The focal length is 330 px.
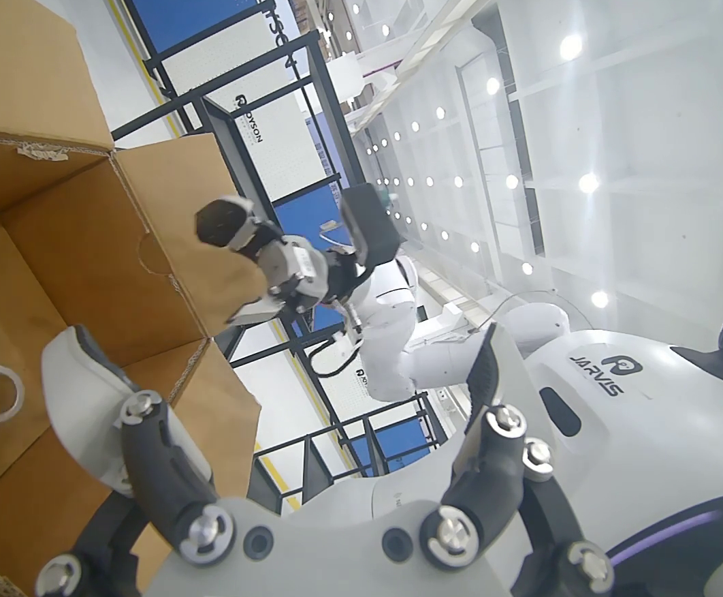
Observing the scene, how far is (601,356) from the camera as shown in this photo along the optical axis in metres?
0.37

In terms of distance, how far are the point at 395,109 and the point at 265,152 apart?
4.34 m

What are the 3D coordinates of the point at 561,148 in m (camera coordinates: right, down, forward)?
(2.642, -1.985, 4.521)

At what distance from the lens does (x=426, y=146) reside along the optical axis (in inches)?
243.07

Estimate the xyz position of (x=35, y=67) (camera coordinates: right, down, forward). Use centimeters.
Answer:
(-25.1, -18.1, 21.6)

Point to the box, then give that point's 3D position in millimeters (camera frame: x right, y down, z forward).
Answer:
(218,424), at (-147, 130, 317)

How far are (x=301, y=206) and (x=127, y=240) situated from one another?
9.189 ft

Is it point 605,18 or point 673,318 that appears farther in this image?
point 673,318

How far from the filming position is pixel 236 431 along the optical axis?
1.144 feet

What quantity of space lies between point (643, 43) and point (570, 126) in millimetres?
1077

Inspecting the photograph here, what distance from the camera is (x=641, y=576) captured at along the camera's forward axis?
26.9 centimetres

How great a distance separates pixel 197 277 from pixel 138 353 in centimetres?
12.3

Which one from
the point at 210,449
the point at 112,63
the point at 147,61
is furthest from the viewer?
the point at 147,61

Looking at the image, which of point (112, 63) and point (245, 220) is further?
point (112, 63)

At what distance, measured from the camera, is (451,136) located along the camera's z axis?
5688 mm

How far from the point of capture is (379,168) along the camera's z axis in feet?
21.73

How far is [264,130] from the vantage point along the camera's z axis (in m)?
2.77

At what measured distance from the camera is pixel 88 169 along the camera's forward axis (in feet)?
1.01
